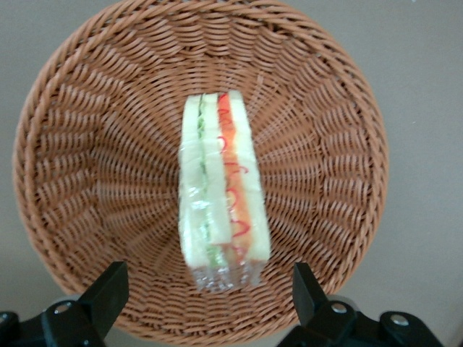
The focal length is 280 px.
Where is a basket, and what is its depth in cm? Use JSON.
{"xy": [87, 144], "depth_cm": 25.1}
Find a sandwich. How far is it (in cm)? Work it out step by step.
Pixel: (221, 189)
Edges: (179, 197), (261, 185)
Apparent size = √((261 − 179)² + (197 − 185)²) = 83 px
True size ≈ 5.3 cm
Depth = focal length × true size / apparent size = 280 × 5.3 / 83 = 17.9 cm
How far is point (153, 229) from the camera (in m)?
0.267
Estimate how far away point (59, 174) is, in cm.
23.3
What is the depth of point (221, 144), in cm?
19.7
